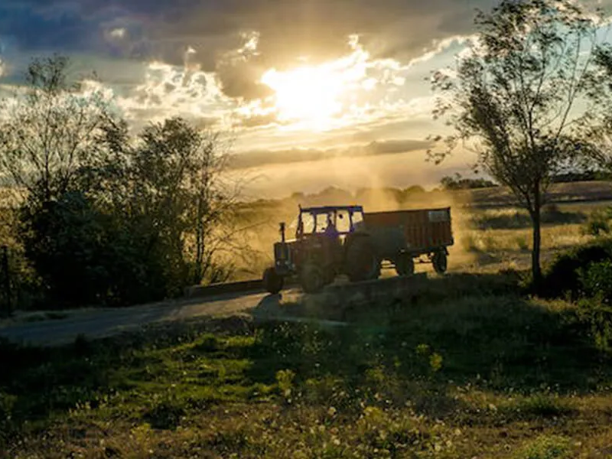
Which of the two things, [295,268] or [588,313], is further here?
[295,268]

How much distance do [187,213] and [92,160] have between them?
3.94 m

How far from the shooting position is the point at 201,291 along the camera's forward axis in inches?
1131

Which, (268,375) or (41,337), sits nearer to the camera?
(268,375)

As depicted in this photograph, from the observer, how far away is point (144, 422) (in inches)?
458

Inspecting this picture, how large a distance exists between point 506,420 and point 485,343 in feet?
23.4

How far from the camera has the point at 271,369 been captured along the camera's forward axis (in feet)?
49.9

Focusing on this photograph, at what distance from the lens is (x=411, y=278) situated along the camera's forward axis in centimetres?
2783

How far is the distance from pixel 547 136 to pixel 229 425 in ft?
68.3

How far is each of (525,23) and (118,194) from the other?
15.3 m

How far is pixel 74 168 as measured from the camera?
1144 inches

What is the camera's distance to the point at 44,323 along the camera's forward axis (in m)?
21.5

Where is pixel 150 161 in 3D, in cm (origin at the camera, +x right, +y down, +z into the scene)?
(-564, -245, 3075)

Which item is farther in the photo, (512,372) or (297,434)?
(512,372)

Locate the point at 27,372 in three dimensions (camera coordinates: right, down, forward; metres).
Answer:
(-4.89, 2.51, 14.99)

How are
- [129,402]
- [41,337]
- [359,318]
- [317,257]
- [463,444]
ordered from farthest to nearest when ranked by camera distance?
[317,257]
[359,318]
[41,337]
[129,402]
[463,444]

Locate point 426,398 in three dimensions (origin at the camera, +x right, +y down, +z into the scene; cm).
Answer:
(179, 251, 1249)

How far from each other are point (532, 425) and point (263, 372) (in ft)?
18.2

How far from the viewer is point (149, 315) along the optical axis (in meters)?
22.4

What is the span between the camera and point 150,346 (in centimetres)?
1721

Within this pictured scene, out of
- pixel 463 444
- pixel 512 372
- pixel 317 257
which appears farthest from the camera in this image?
pixel 317 257

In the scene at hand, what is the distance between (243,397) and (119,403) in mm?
1862

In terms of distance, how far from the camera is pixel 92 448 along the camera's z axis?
10.2 m
